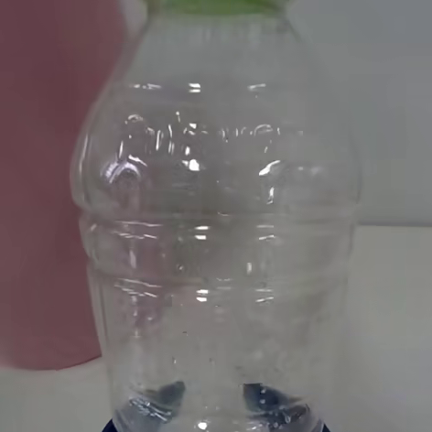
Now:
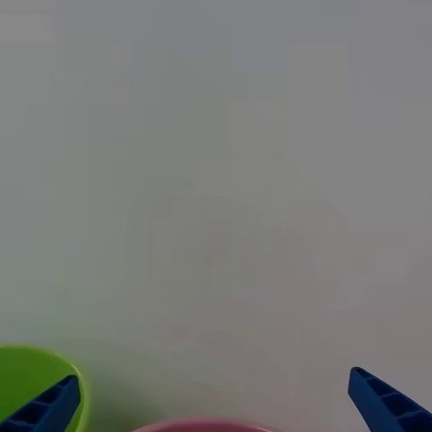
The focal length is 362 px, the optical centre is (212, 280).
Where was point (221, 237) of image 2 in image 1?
out of view
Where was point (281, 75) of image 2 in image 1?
out of view
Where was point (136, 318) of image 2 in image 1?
out of view
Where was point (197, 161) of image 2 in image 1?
out of view
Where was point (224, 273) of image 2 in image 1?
out of view
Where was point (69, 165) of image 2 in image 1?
out of view
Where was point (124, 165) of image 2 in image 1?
out of view
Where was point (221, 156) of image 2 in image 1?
out of view
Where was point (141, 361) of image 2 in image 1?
out of view
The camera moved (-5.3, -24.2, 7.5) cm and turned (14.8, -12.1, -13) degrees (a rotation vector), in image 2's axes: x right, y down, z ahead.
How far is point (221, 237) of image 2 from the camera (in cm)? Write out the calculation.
Match in image 1: out of view, so can't triangulate
Depth by eye ≈ 29.2 cm
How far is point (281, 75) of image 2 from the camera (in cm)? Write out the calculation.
Match in image 1: out of view, so can't triangulate
Depth by eye ≈ 26.0 cm
